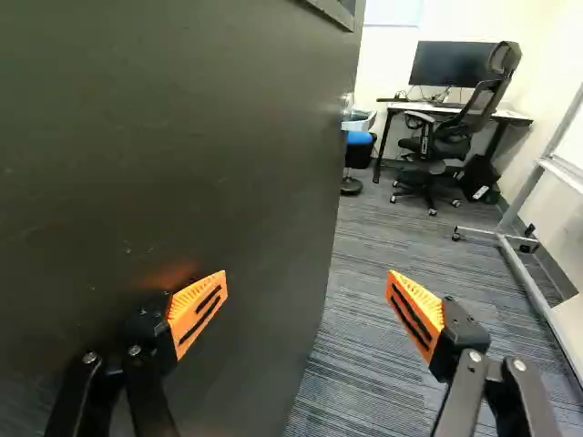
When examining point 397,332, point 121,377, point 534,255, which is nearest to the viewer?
point 121,377

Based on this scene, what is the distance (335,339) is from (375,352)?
0.643ft

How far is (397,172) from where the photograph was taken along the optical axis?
109.22 inches

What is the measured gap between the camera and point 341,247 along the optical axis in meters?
1.63

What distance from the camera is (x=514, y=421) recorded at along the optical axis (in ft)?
0.27

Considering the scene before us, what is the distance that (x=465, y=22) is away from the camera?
2.03 meters

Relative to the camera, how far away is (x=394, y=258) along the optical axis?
1.54 metres

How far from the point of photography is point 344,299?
1267 millimetres

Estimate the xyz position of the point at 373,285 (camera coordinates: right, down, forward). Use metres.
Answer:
(0.468, 0.359, 1.349)

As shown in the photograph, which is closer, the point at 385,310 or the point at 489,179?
the point at 385,310

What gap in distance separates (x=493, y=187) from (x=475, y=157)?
0.46 metres

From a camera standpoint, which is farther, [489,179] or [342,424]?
[489,179]

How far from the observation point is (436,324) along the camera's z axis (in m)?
0.12

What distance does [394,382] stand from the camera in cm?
92.9

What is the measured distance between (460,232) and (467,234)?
6.7 centimetres

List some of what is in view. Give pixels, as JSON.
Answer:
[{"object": "door", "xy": [183, 137]}]

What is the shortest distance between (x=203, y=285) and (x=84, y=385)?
0.255 ft

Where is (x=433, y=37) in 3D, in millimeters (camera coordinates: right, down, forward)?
(1375, -1956, 2165)
